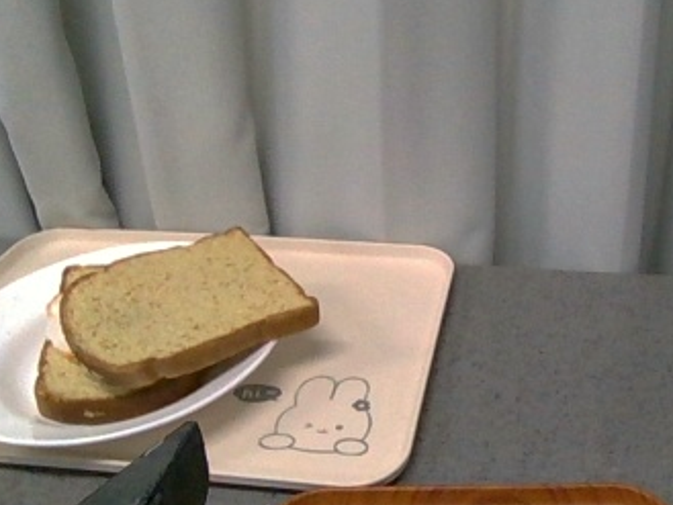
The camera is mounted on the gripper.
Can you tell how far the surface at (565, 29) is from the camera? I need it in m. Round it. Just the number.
0.58
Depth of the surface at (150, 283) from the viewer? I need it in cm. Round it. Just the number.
56
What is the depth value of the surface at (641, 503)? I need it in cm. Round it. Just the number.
43
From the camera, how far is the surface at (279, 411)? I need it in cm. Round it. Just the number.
55
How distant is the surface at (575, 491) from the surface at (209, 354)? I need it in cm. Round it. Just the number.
24
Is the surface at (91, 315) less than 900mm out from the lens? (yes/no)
yes
